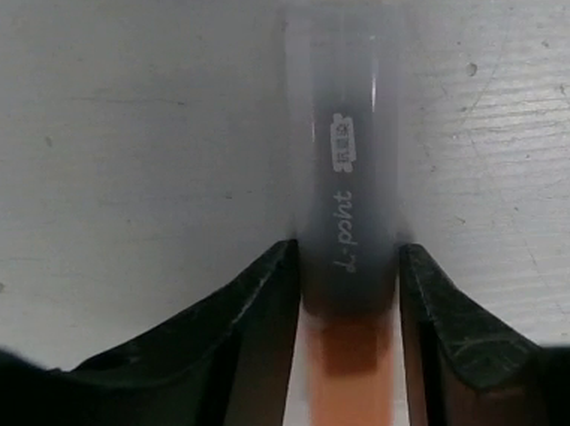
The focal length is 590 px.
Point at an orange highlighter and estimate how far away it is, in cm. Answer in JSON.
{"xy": [340, 41], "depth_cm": 12.3}
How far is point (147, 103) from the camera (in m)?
0.14
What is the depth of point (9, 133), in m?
0.14
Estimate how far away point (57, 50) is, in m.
0.13
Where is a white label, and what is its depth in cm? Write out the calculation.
Position in the image: (343, 127)
Edges: (340, 113), (345, 173)
Span in pixels = √((345 − 340)² + (173 − 113)²) = 60 px
Actual span ≈ 1.4 cm
Distance = focal length × actual span / span in pixels = 590 × 1.4 / 60 = 13.8 cm
